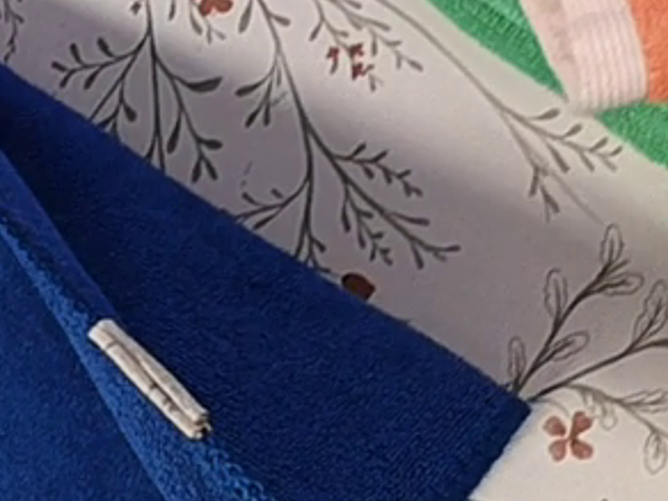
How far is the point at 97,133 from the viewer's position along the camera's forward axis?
8.55 inches

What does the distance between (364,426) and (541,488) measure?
0.043m

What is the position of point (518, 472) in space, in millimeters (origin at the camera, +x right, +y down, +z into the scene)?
(43, 52, 173)

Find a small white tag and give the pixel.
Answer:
(152, 376)

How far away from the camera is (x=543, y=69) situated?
0.173m

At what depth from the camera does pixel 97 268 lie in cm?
20.0

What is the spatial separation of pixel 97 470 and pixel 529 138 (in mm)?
147

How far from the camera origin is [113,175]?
0.211m

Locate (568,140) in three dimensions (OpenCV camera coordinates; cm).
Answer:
(5.5, -2.5, 17.6)

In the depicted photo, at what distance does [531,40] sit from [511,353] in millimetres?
72

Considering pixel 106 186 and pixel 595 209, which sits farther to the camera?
pixel 106 186

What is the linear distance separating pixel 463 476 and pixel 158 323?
83mm

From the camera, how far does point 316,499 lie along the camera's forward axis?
17.3cm

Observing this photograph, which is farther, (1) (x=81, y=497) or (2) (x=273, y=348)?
(1) (x=81, y=497)

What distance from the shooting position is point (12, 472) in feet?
0.726

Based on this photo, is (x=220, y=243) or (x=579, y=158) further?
(x=220, y=243)

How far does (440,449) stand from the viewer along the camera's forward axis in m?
0.175

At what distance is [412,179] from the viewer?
18.8 cm
